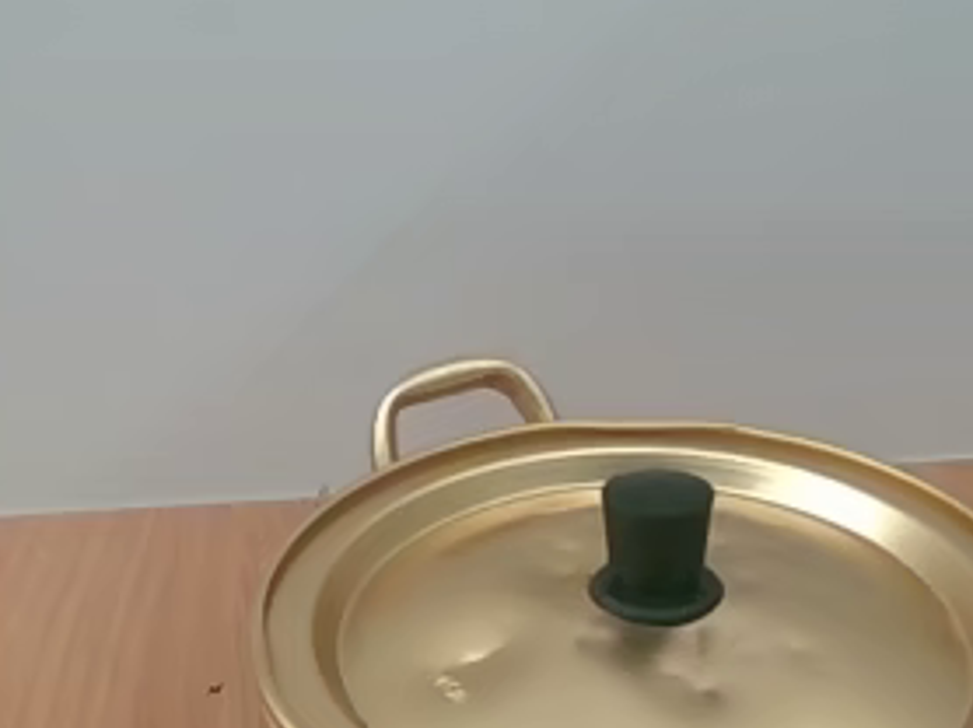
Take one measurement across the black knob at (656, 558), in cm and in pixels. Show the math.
Actual size ≈ 3.2 cm
Edges: (656, 470), (656, 624)
Size in the image = 624 − 470 = 154 px
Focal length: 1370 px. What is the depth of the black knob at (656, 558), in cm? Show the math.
Distance = focal length × actual size / size in the image = 1370 × 3.2 / 154 = 28.5 cm
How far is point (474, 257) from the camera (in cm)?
45.4
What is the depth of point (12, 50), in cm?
40.8
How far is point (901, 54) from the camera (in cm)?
43.1
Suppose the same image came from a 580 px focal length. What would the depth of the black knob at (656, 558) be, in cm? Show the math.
Distance = focal length × actual size / size in the image = 580 × 3.2 / 154 = 12.1 cm
